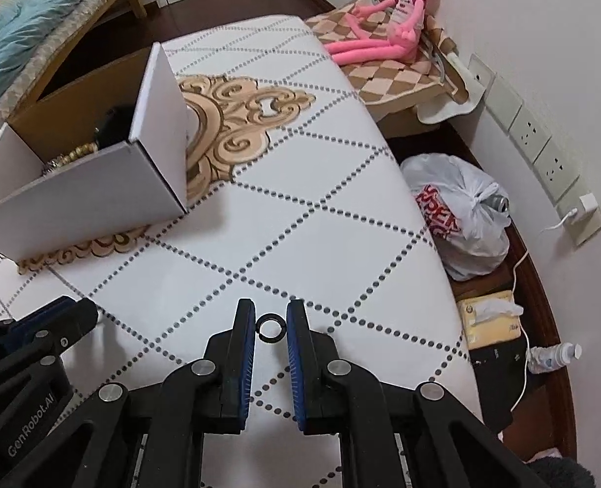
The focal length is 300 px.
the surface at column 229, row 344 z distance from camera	9 centimetres
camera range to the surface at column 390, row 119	59 centimetres
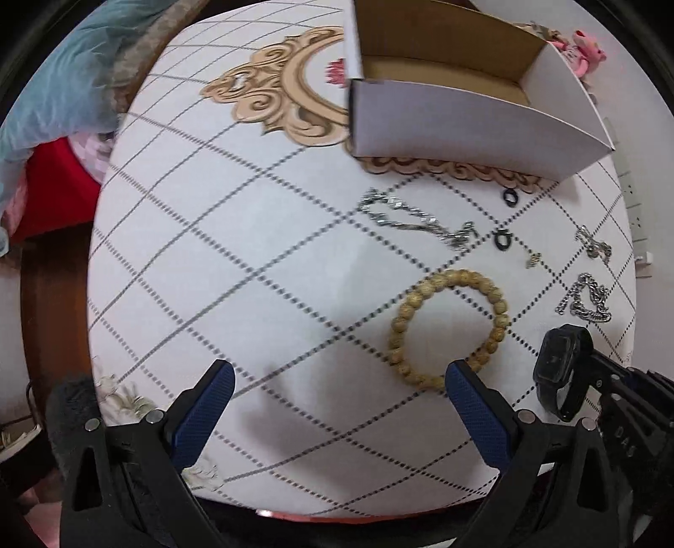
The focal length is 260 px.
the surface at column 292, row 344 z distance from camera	15 centimetres
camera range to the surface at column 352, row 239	15 centimetres
